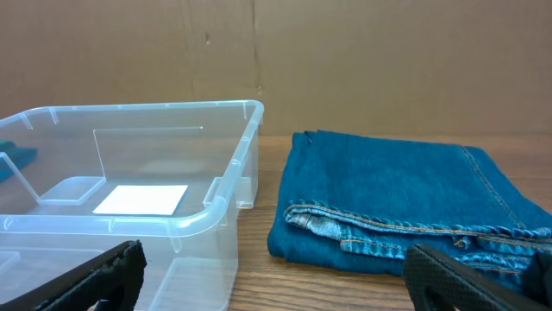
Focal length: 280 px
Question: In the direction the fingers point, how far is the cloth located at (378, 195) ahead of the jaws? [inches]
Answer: The cloth located at (378, 195): 8.6 in.

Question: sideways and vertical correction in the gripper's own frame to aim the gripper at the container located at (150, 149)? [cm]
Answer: To line the gripper up with the container located at (150, 149) in its own frame, it should move 20.9 cm to the left and 11.6 cm down.

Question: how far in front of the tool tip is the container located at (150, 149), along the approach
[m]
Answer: Approx. 0.355 m.

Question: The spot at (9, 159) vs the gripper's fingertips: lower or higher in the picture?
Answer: The spot at (9, 159) is higher in the picture.

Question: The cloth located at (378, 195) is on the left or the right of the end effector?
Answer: Should be right.

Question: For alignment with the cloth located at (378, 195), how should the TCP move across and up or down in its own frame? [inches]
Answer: Aligning the claw with the cloth located at (378, 195) in the tool frame takes 4.9 in to the right and 4.5 in down.

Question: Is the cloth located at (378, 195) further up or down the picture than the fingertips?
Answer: The cloth located at (378, 195) is further up in the picture.

